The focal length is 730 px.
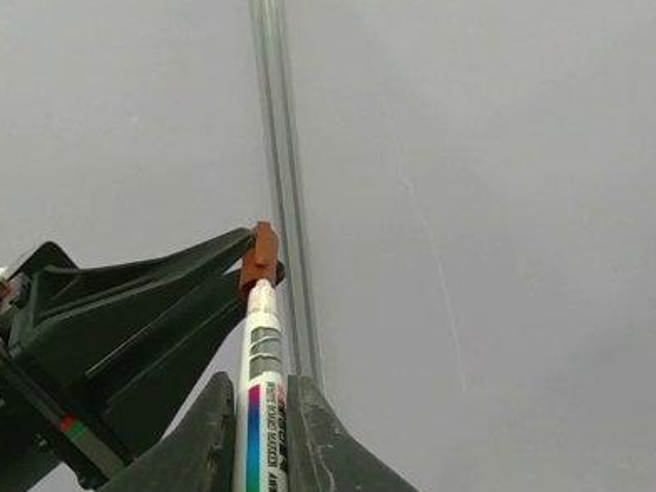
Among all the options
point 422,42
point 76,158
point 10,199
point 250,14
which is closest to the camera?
point 10,199

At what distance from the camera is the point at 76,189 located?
75.1 centimetres

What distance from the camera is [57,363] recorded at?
0.228 meters

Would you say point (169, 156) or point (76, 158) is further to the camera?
point (169, 156)

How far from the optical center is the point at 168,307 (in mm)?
235

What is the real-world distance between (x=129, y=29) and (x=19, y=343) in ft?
2.191

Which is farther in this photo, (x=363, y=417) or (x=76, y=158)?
(x=363, y=417)

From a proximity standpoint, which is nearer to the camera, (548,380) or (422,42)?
(548,380)

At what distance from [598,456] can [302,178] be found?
0.484 metres

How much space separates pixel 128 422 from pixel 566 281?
1.971 feet

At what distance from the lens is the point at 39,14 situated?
75.0 centimetres

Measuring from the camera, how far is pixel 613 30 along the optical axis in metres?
0.701

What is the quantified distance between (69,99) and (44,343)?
0.596 m

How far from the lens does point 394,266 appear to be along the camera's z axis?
2.903 ft

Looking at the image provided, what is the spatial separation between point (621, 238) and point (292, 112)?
17.31 inches

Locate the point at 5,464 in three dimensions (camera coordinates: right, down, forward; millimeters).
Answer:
(-115, 77, 243)

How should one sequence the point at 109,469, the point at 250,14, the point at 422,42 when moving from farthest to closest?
the point at 250,14, the point at 422,42, the point at 109,469

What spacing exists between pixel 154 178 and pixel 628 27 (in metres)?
0.499

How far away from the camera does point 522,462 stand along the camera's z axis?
2.648 feet

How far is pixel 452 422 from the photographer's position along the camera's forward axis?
2.814 feet

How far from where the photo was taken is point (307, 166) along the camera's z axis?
95.3 cm

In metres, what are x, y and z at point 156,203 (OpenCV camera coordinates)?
(-0.197, -0.048, 0.820)

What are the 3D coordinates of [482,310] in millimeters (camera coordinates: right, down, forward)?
(170, 73, 818)
